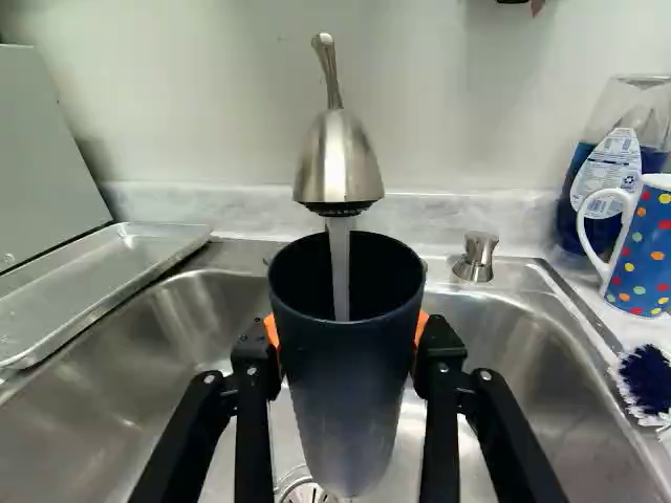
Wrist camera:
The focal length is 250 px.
> How much distance lies between the spot at pixel 526,28 and the spot at pixel 315,83, point to point (cm)?
27.8 centimeters.
> How much distance lies between the spot at pixel 594,322 and the spot at pixel 133,478, point to point (cm)?
60.0 centimeters.
> How much distance lies between the spot at pixel 246,409 and the spot at pixel 86,44, point to point (cm)?
64.2 centimeters.
> Find how much deeper the spot at pixel 133,478 is than the spot at pixel 594,322 in this image. [cm]
5.3 centimeters.
> What's the z-distance of the spot at pixel 107,431 from the camera (cm)?
29.7 centimeters.
> depth of the spot at pixel 86,44
[cm]
38.8 centimeters.
